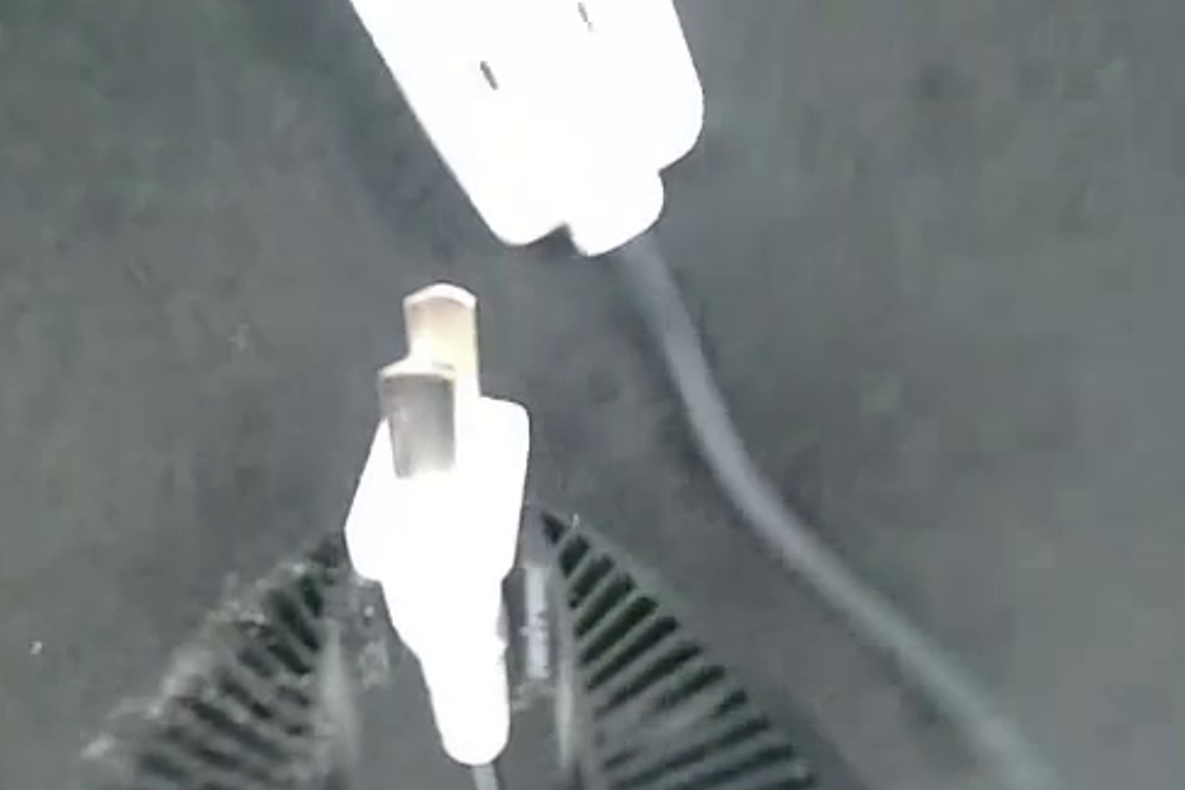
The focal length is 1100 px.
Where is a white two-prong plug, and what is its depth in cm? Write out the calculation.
Position in the image: (432, 527)
Opposite edges: (350, 517), (517, 529)
Apparent span = √((517 − 350)² + (529 − 517)²) = 167 px
Real span ≈ 1.8 cm
Distance from the camera = focal length × real span ÷ apparent span = 1100 × 1.8 ÷ 167 = 11.9 cm
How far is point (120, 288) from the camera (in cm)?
14.4
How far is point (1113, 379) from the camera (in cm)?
17.3
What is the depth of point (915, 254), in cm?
15.9
